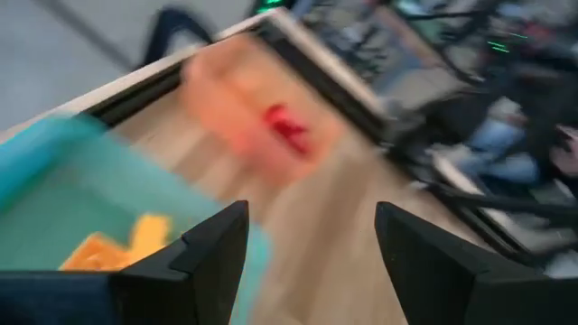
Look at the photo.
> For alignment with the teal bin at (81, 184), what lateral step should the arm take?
7.3 in left.
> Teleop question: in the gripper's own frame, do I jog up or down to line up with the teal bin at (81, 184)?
It's down.
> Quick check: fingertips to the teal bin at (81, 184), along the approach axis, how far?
Roughly 5.0 in ahead of the tips.
